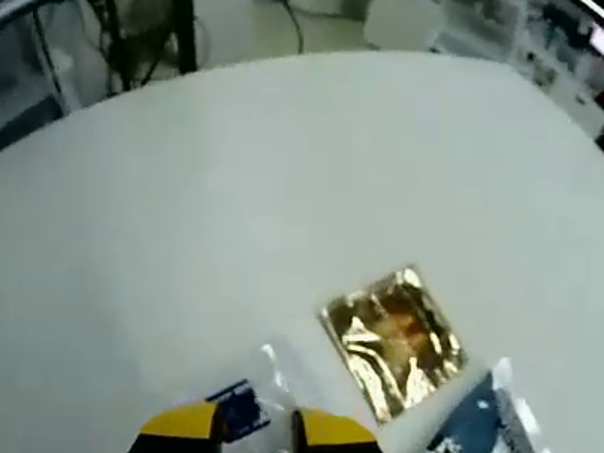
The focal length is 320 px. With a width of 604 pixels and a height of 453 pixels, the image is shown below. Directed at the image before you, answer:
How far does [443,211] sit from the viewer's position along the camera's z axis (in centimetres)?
20.5

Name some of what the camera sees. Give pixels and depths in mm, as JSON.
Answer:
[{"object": "blue label", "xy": [239, 413], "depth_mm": 109}, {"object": "gold foil packet", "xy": [396, 338], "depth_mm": 143}]

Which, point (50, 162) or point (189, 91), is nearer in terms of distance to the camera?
point (50, 162)

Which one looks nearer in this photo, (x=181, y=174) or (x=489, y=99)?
(x=181, y=174)

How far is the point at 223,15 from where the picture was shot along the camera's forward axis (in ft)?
4.59

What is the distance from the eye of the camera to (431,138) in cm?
26.1

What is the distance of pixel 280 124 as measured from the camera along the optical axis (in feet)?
0.76

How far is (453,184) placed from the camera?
0.741 feet

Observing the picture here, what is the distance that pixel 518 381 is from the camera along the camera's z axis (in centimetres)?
13.7

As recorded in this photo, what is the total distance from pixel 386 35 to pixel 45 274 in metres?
2.64

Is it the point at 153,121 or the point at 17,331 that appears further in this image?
the point at 153,121

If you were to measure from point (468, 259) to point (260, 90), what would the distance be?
21.2cm

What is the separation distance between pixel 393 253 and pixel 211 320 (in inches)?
4.14

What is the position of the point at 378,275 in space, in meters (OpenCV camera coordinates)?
(0.041, 0.025, 0.164)

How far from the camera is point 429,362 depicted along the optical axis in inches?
5.42

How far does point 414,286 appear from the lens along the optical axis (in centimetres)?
16.3

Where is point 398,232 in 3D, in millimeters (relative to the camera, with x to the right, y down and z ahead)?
(58, 3, 185)

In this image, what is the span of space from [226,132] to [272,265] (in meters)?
0.11
